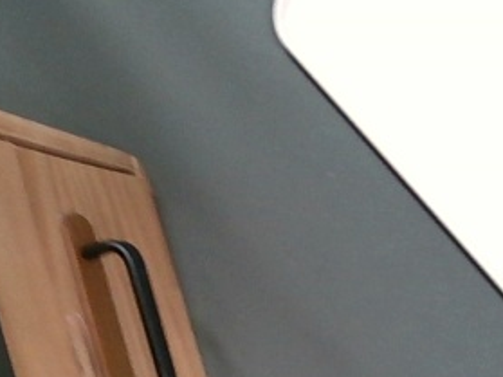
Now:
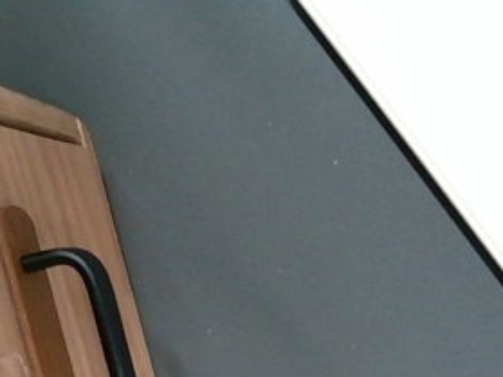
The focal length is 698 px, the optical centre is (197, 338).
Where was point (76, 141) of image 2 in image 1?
[130, 172]
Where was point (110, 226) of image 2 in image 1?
[160, 235]
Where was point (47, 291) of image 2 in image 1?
[102, 275]
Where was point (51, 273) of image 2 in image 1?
[105, 261]
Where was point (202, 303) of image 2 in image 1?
[233, 293]
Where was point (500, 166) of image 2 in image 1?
[460, 166]
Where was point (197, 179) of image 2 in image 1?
[225, 195]
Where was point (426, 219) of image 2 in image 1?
[405, 213]
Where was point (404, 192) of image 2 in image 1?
[386, 193]
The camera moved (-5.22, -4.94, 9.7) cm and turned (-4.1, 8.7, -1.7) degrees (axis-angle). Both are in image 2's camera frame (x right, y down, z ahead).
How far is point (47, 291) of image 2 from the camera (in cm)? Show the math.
Match in image 1: (102, 275)
Lens distortion: small
Corrected for the turn = (102, 275) rotated by (4.1, -8.7, 1.7) degrees = (-8, 217)
Shift in y = 217 − 291 = -74 px
Pixels from centre = 217 − 338 = -121 px
Depth = (focal length × move down − pixels from centre × move ahead) / shift = (698 × (-4.94) − (-121) × 9.7) / (-74) = (-3448.12 − (-1173.7)) / (-74) = -2274.42 / (-74) = 30.7 cm
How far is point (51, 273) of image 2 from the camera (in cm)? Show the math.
Match in image 1: (105, 261)
Lens distortion: small
Corrected for the turn = (105, 261) rotated by (4.1, -8.7, 1.7) degrees = (-4, 202)
Shift in y = 202 − 273 = -71 px
Pixels from centre = 202 − 338 = -136 px
Depth = (focal length × move down − pixels from centre × move ahead) / shift = (698 × (-4.94) − (-136) × 9.7) / (-71) = (-3448.12 − (-1319.2)) / (-71) = -2128.92 / (-71) = 30.0 cm
